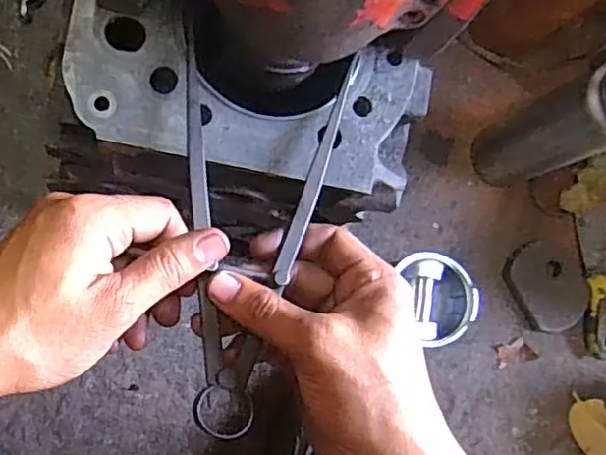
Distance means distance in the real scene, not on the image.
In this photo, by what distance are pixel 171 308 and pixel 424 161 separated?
1.786 feet

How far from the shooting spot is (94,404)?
0.66m

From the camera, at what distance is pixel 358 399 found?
271mm

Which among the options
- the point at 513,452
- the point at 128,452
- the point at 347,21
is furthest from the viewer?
the point at 513,452

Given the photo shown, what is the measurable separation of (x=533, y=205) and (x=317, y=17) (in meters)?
0.65

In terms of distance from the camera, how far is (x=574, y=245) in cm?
82.7

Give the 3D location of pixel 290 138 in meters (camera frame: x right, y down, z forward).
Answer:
(-0.008, -0.049, 0.352)

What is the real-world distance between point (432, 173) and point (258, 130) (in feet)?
1.60

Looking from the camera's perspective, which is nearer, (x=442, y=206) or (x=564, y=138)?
(x=564, y=138)

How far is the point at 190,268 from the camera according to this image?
28.3 centimetres

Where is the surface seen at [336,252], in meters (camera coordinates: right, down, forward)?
(0.017, 0.013, 0.323)

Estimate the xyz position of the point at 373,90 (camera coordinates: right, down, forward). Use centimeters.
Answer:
(4.0, -7.7, 37.1)

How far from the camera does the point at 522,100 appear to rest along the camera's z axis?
0.85m

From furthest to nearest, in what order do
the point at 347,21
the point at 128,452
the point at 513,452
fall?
the point at 513,452 > the point at 128,452 > the point at 347,21

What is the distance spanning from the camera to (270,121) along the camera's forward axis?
351mm

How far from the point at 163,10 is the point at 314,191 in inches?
5.03

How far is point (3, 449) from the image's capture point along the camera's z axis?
624mm

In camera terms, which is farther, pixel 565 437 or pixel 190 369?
pixel 565 437

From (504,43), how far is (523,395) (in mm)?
438

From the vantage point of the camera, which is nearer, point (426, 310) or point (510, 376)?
point (426, 310)

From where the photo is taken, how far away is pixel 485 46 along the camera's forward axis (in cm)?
82.0

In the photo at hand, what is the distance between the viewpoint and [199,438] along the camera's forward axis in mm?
678

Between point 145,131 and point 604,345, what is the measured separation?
0.68 m
